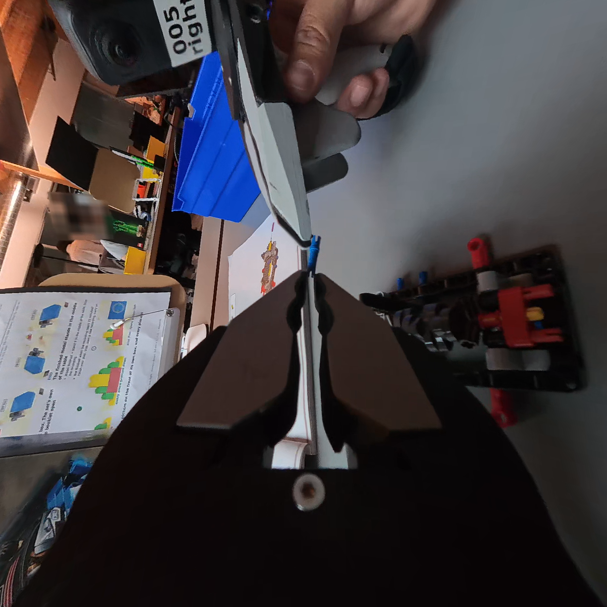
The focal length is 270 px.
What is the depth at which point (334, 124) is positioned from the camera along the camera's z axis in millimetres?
149

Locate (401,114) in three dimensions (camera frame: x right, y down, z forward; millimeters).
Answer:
(73, -141, 201)

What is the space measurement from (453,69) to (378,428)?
222mm

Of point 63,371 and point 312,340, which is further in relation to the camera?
point 63,371

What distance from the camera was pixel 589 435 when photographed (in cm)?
9.8

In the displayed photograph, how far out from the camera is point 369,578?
4.1 cm

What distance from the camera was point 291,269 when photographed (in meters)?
0.29

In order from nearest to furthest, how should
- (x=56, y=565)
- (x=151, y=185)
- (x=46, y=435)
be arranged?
(x=56, y=565)
(x=46, y=435)
(x=151, y=185)

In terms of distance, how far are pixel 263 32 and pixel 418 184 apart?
11.8 cm

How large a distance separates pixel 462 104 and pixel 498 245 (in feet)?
0.31

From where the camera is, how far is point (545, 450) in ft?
0.35

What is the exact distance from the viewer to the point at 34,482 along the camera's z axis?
0.27 meters

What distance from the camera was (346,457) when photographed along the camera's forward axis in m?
0.19

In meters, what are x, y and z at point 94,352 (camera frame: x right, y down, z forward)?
(-0.321, 0.074, 0.432)

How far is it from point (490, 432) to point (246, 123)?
0.666 ft

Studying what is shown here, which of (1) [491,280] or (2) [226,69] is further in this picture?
(2) [226,69]

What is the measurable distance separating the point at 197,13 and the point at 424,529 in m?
0.26

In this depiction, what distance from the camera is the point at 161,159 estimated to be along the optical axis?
1.89 m

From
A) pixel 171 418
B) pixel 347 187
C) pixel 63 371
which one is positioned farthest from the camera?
pixel 63 371

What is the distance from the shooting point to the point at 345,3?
0.14 meters

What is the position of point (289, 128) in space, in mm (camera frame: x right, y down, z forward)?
(-6, -84, 131)

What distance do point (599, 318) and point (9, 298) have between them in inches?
26.75

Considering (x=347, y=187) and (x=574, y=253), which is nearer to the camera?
(x=574, y=253)
